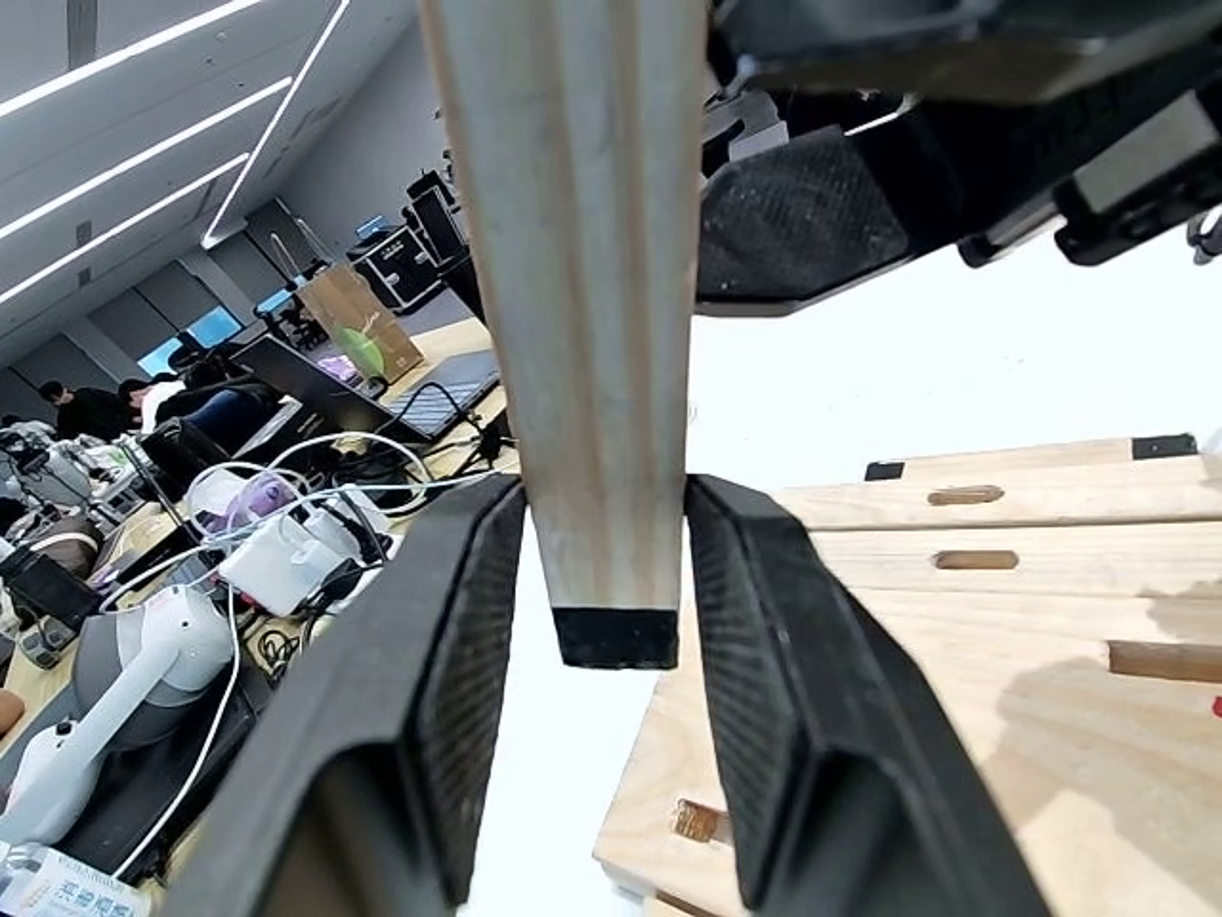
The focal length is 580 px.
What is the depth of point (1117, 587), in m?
0.20
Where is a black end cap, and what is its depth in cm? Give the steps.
Location: (600, 639)
Endpoints: (558, 639), (676, 639)
Apparent size = 676 - 558 = 118 px
Physical size ≈ 2.5 cm
Depth = focal length × physical size / apparent size = 580 × 2.5 / 118 = 12.3 cm
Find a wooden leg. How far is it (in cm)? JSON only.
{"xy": [569, 96], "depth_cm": 6.0}
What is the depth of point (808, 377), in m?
0.46
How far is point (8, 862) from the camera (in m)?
0.35
